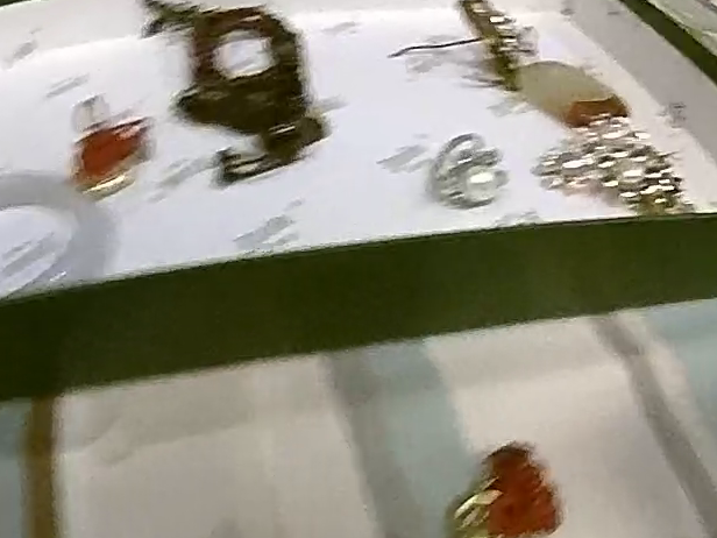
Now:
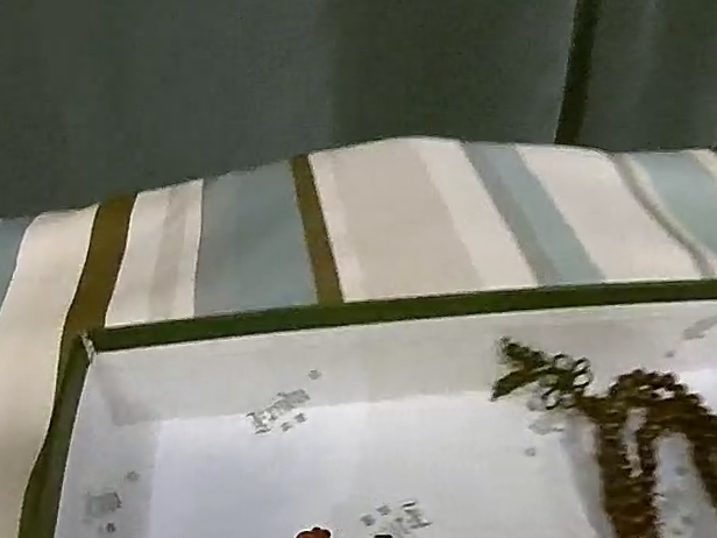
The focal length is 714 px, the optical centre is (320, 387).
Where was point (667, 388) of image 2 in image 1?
[255, 15]
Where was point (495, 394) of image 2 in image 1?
[147, 33]
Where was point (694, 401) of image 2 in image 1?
[275, 22]
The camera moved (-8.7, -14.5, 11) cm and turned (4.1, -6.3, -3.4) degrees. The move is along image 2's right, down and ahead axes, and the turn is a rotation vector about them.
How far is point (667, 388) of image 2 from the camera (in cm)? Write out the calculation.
In image 1: (255, 15)
Lens distortion: too large to triangulate
Depth ≈ 18.7 cm
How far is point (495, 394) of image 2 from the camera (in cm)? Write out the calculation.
In image 1: (147, 33)
Lens distortion: too large to triangulate
Depth ≈ 19.8 cm
